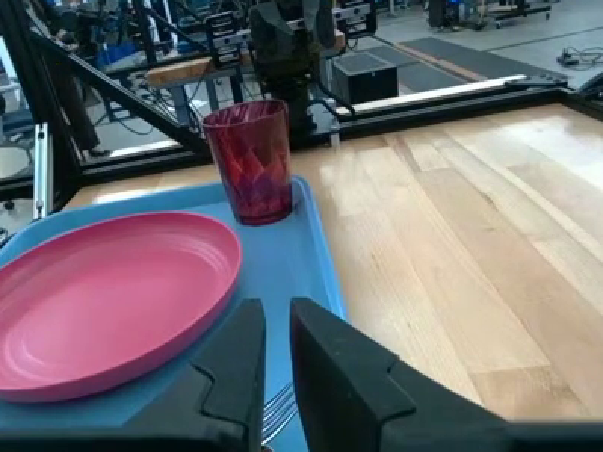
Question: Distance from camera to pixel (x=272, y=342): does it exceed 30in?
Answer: nope

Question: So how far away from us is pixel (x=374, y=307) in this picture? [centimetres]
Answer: around 37.2cm

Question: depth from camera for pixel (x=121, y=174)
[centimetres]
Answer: around 74.6cm

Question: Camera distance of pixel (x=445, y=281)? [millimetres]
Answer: around 391mm

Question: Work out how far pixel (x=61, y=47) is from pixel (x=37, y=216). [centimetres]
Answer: around 24.5cm

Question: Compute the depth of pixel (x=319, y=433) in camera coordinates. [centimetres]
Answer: around 8.8cm

